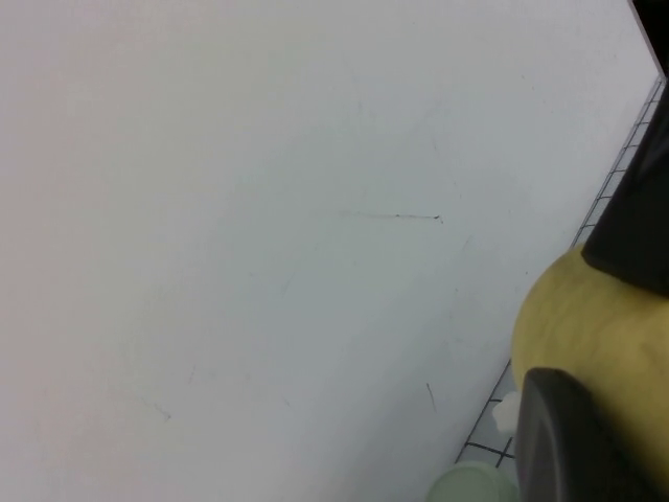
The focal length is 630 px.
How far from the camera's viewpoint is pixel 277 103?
0.777 ft

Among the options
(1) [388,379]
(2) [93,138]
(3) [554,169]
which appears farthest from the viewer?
(3) [554,169]

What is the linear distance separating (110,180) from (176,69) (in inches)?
1.68

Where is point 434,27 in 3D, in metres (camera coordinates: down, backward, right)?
(-0.107, -0.297, 0.045)

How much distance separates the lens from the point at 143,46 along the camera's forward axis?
198mm

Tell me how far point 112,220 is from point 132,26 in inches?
2.33

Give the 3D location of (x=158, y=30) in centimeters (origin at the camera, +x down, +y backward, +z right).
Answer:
(-7.1, -20.1, -5.6)

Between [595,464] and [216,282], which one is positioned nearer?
[595,464]

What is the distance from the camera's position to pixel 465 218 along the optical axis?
1.097 ft

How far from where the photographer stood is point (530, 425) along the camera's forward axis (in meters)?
0.111

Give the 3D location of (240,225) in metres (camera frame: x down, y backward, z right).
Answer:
(-0.012, -0.231, -0.035)

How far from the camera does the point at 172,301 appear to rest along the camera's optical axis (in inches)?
8.44

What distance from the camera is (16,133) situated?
6.93 inches

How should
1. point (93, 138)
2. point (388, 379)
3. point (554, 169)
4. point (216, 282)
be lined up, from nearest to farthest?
point (93, 138) < point (216, 282) < point (388, 379) < point (554, 169)

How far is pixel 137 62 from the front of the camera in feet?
0.648

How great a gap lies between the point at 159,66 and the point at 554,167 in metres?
0.275

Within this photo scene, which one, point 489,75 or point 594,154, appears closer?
point 489,75

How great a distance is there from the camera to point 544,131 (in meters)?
0.385

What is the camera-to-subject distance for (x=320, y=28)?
24.7 centimetres

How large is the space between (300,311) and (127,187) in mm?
88

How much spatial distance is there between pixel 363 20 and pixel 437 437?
0.212m

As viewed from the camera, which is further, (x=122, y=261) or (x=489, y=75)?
(x=489, y=75)

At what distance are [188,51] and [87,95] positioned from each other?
1.51 inches
